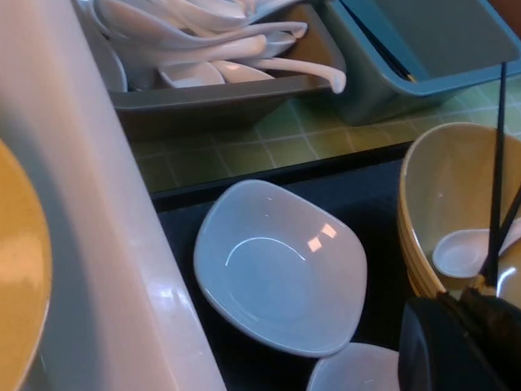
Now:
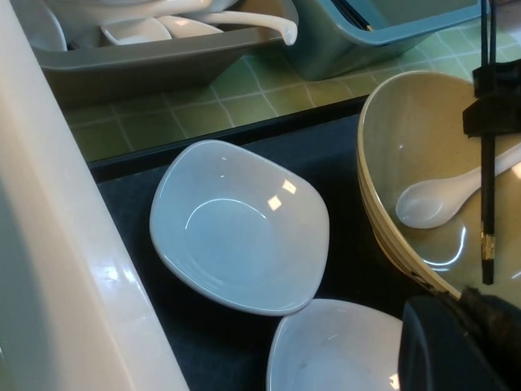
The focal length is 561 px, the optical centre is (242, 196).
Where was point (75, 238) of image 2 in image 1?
[138, 273]
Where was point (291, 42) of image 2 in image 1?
[339, 90]
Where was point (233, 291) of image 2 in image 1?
[271, 330]
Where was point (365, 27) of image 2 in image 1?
[406, 76]
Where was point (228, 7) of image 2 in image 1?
[277, 54]
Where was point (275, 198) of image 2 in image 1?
[315, 240]
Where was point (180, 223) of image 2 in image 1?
[222, 259]
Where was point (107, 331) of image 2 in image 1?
[166, 364]
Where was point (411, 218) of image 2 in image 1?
[449, 267]
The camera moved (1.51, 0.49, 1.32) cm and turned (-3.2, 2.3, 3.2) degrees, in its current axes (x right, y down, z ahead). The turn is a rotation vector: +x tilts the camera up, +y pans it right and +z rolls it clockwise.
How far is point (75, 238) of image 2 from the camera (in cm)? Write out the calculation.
Match in image 1: (138, 273)
Lens distortion: small
Without the rotation = (138, 273) rotated by (3.2, -2.3, -3.2) degrees = (119, 248)
Parallax in x = 119 − 75 = 44 px
Pixels from centre = 119 − 242 = -123 px
Depth = (focal length × move right − pixels from centre × move ahead) / parallax = (561 × 1.51 − (-123) × 1.32) / 44 = (847.11 − (-162.36)) / 44 = 1009.47 / 44 = 22.9 cm
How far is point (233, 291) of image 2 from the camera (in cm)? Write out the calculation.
Match in image 1: (271, 330)
Lens distortion: small
Without the rotation = (271, 330) rotated by (3.2, -2.3, -3.2) degrees = (255, 296)
Parallax in x = 255 − 233 = 22 px
Pixels from centre = 255 − 242 = 13 px
Depth = (focal length × move right − pixels from centre × move ahead) / parallax = (561 × 1.51 − 13 × 1.32) / 22 = (847.11 − 17.16) / 22 = 829.95 / 22 = 37.7 cm
